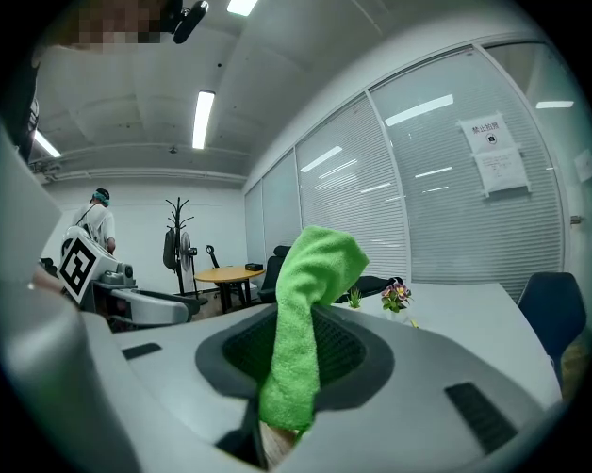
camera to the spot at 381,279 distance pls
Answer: I'd estimate 84.6 centimeters.
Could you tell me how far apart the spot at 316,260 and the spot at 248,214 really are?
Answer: ~333.4 centimeters
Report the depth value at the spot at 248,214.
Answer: I'd estimate 320.5 centimeters.
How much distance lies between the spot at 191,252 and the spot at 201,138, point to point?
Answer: I'd say 200.4 centimeters.
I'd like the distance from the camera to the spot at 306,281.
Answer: It's roughly 10.6 centimeters from the lens.
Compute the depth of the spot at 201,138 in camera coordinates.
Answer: Maybe 171.4 centimeters.
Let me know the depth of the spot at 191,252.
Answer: 231.1 centimeters.
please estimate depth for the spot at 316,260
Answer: 11.4 centimeters, roughly.
